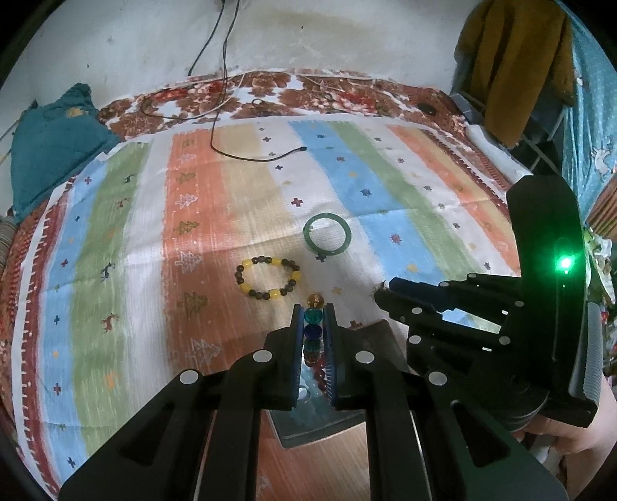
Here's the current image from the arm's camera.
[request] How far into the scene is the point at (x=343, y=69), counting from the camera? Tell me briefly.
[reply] About 80.1 centimetres from the camera.
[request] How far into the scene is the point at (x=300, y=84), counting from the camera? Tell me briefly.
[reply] About 72.0 centimetres from the camera.
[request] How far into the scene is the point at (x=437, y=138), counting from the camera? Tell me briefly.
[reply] About 76.1 centimetres from the camera.
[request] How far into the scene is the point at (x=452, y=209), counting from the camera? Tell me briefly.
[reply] About 48.7 centimetres from the camera.
